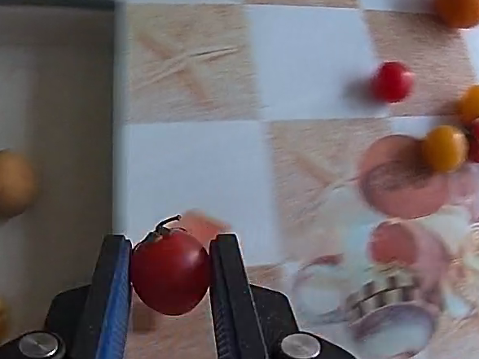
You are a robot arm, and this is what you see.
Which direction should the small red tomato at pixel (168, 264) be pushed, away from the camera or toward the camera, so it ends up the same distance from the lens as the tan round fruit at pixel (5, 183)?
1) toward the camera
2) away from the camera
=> 2) away from the camera
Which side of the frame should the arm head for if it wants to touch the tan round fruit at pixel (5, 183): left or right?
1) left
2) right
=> 1) left
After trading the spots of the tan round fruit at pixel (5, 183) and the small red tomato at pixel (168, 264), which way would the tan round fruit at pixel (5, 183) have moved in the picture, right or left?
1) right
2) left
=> 1) right
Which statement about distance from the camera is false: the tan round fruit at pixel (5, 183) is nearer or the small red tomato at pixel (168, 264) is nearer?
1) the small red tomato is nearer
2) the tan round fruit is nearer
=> 2) the tan round fruit is nearer
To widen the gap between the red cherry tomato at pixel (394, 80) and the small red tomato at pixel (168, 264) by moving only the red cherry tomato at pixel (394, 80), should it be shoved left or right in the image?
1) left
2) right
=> 2) right
